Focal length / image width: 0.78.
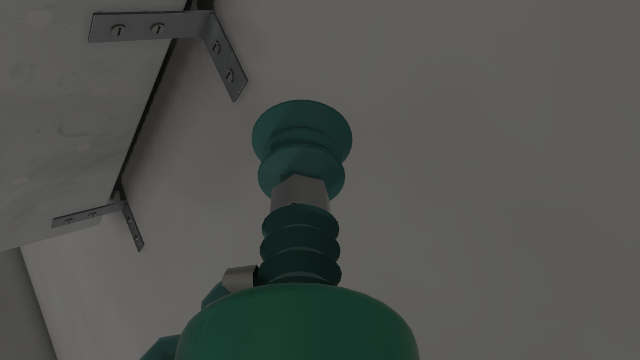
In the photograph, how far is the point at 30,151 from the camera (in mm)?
374

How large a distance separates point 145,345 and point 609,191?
0.59 m

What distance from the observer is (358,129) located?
244 millimetres

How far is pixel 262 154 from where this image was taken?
11.7 centimetres

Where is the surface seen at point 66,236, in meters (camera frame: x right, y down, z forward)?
(-0.430, 0.096, 0.850)

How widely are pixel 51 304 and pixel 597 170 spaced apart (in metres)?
1.26

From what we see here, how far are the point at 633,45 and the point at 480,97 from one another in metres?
0.05

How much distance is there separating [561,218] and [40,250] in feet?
3.85

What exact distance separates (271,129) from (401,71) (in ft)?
0.37

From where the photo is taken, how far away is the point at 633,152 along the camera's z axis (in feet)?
0.50

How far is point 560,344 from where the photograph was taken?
0.614 ft

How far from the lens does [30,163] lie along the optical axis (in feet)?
1.28

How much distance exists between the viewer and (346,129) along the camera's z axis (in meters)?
0.12

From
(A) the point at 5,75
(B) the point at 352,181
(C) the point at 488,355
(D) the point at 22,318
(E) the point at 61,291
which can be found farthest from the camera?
(D) the point at 22,318

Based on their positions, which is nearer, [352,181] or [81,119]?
[352,181]

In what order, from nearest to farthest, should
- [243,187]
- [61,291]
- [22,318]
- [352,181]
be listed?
[352,181], [243,187], [61,291], [22,318]

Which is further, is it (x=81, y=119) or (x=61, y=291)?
(x=61, y=291)

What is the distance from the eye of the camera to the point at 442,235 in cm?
21.9

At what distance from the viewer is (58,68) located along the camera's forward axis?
30.4 cm

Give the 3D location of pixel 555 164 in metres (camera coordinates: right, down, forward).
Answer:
(0.081, -0.005, 0.173)

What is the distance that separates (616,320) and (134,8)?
27.9 cm

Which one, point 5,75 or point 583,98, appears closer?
point 583,98

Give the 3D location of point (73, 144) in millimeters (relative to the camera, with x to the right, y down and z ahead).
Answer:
(-193, -28, 393)
